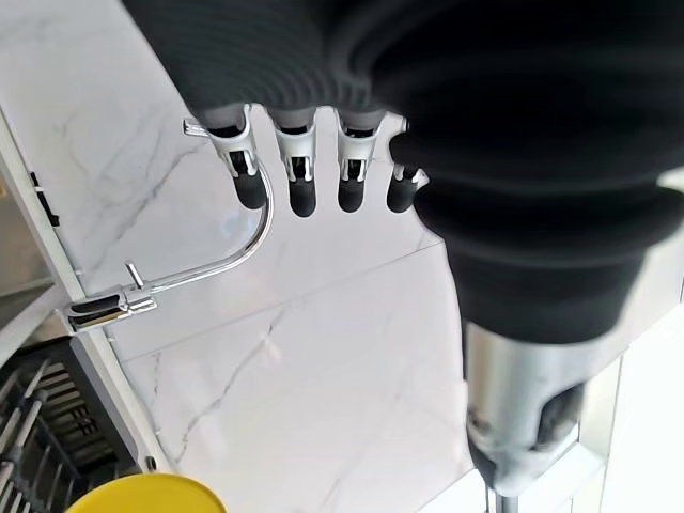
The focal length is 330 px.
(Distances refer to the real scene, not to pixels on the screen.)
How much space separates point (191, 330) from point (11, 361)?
0.909 ft

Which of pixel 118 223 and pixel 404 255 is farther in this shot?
pixel 404 255

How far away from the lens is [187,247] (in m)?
0.597

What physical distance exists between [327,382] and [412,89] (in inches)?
31.51

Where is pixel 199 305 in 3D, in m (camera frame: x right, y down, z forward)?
(-0.278, 0.054, 0.627)

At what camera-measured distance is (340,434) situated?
0.853m

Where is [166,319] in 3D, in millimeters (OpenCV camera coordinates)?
(-329, 78, 605)

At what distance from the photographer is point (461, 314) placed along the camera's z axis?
6.8 cm

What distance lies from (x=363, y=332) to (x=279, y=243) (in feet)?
1.024

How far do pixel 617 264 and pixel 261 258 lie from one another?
0.649 meters

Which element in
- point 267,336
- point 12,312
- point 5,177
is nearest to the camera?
point 12,312

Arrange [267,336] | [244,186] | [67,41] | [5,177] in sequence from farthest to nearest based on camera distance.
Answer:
[267,336]
[67,41]
[5,177]
[244,186]

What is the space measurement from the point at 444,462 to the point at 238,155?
1.213m

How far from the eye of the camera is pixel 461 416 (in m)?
1.078

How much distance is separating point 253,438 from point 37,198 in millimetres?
593

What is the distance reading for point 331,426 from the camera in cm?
83.5

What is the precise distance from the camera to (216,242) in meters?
0.618

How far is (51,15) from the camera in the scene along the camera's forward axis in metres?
0.456

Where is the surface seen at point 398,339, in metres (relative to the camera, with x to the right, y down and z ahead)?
(0.136, 0.168, 0.879)

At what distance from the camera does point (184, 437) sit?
0.665m

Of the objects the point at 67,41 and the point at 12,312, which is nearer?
the point at 12,312

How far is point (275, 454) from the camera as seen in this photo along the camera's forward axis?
2.538ft

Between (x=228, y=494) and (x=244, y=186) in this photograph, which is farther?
(x=228, y=494)
